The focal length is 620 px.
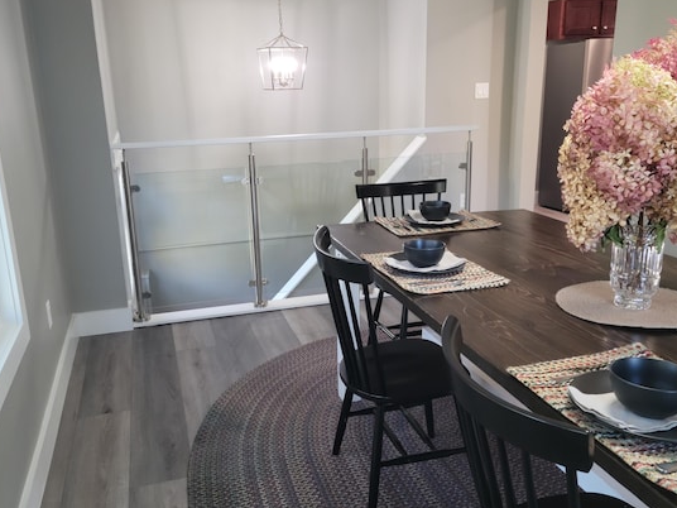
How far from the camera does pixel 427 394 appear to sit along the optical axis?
1.90 metres

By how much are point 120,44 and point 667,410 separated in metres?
5.36

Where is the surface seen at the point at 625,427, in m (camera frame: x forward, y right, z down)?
(1.02, 0.47, 0.28)

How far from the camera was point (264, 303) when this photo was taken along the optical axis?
3924 mm

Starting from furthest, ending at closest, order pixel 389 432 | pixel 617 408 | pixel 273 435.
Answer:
1. pixel 273 435
2. pixel 389 432
3. pixel 617 408

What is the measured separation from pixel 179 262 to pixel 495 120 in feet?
9.64

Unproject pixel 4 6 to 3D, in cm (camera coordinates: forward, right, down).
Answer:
(251, -137, -101)

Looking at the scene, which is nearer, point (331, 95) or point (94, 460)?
point (94, 460)

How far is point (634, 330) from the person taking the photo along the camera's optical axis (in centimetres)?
144

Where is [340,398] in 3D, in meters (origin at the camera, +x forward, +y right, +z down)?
(2.76, 0.01, 0.64)

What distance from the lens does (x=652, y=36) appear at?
381cm

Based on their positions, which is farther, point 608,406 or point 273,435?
point 273,435

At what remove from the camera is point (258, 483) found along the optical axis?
220cm

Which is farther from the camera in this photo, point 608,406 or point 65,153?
point 65,153

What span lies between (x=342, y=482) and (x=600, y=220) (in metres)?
1.31

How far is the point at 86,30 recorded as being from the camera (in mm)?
3213

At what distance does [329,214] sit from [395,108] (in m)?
2.10

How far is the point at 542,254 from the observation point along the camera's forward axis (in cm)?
211

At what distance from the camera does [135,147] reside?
345 cm

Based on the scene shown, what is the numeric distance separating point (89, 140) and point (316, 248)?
1991 millimetres

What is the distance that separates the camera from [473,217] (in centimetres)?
262

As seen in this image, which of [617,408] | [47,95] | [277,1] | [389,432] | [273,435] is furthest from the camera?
[277,1]

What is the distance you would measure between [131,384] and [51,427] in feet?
1.72
